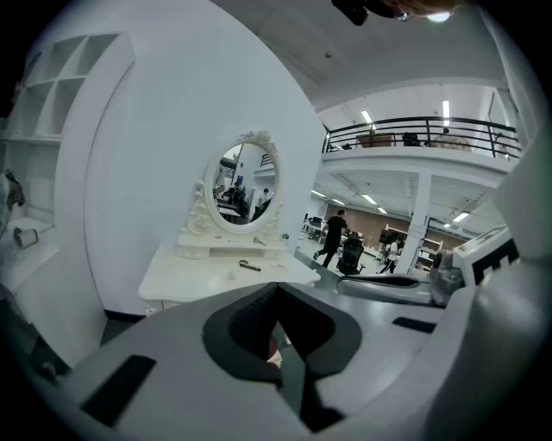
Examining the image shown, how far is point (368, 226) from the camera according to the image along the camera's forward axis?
16.532 feet

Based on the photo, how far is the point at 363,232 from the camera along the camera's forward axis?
510.9 centimetres

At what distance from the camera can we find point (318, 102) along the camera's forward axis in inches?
128.56

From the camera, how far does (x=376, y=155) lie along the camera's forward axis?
206.1 centimetres

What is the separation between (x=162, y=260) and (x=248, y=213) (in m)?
0.610

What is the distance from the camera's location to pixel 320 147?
114.8 cm

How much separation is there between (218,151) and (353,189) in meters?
4.680

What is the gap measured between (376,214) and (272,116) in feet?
19.877

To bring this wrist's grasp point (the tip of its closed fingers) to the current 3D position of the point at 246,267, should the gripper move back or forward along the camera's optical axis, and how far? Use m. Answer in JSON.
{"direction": "forward", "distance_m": 0.618}

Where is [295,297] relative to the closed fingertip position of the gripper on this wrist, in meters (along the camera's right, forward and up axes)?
(0.005, -0.028, -0.001)

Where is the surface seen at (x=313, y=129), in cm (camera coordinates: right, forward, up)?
(34.5, 104.1, 83.6)

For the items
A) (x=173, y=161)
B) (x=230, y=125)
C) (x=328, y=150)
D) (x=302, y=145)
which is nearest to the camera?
(x=173, y=161)

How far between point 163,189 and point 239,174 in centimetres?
47.6

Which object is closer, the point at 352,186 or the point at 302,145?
the point at 302,145

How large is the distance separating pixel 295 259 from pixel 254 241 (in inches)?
14.66

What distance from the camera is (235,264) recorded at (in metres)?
0.723

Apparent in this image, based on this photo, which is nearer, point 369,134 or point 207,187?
point 207,187

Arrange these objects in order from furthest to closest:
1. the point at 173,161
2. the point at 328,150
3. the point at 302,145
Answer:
the point at 328,150 → the point at 302,145 → the point at 173,161

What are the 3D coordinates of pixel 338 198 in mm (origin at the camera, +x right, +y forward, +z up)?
(2454, 4811, 835)

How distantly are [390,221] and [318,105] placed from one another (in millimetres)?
5341

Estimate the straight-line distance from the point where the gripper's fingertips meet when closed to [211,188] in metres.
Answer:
0.756

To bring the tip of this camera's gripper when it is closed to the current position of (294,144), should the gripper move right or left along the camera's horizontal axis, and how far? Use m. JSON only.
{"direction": "right", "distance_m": 0.140}

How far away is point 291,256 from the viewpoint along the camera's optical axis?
1.083 meters

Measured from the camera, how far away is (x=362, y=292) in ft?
0.343

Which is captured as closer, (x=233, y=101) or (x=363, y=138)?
(x=233, y=101)

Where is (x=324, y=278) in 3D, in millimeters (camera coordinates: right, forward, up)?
(1096, 2699, -1340)

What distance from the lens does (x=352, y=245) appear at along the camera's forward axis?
2968 millimetres
